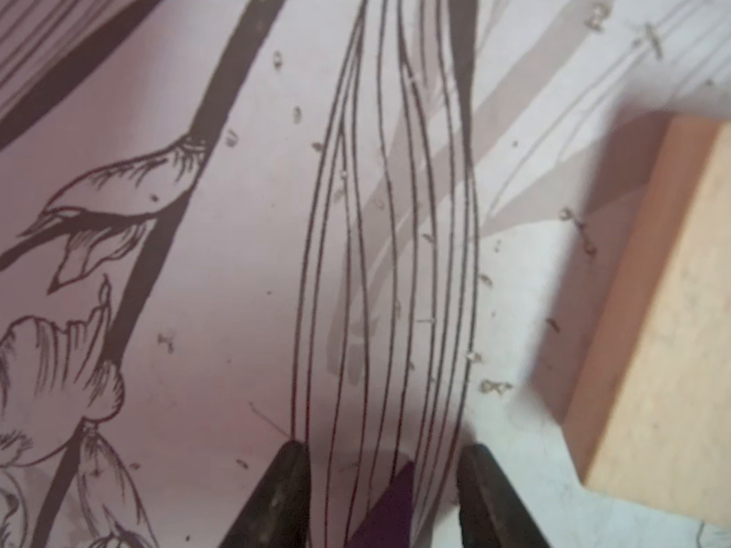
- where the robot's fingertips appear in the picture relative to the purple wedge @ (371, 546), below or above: above
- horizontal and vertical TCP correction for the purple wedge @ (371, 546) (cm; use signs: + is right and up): 0, -1
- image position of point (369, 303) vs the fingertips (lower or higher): higher
